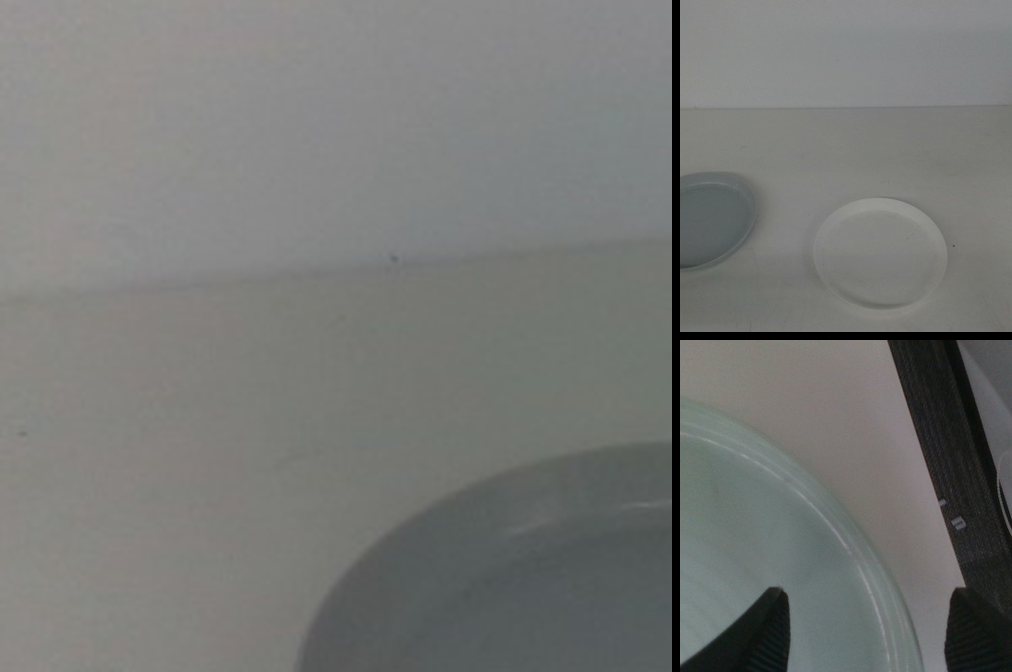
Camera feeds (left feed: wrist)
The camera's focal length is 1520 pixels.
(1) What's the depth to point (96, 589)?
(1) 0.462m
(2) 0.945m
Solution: (1)
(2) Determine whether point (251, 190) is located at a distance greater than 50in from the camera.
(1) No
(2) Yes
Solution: (1)
